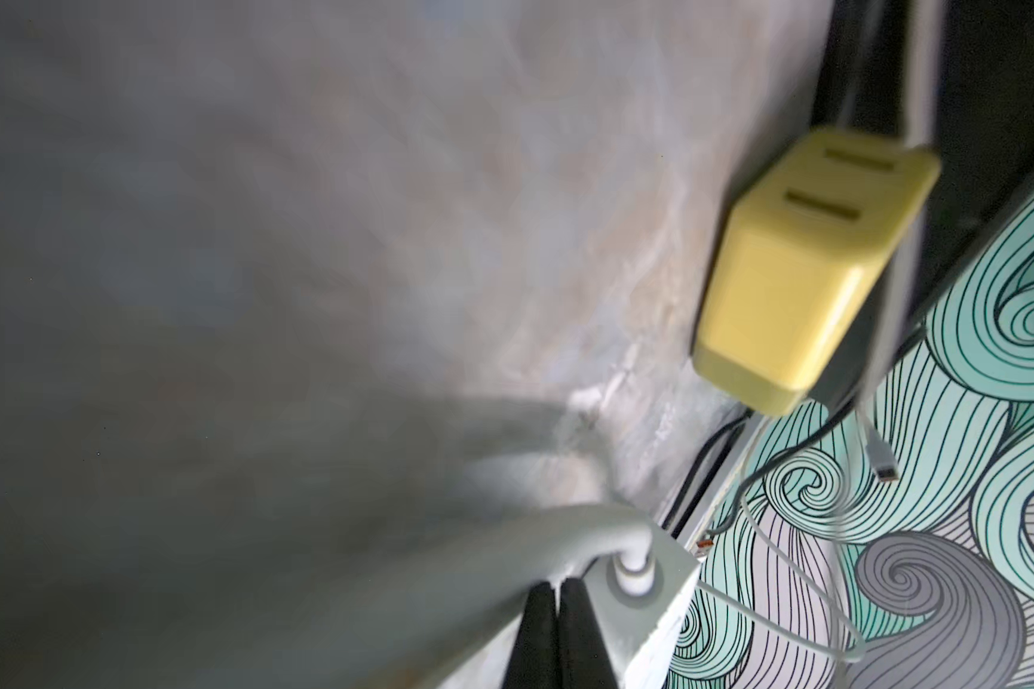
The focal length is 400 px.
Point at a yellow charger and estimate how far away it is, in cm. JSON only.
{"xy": [819, 225], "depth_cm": 6.8}
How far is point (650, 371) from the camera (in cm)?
8.9
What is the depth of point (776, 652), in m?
0.627
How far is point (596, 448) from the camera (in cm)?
8.5
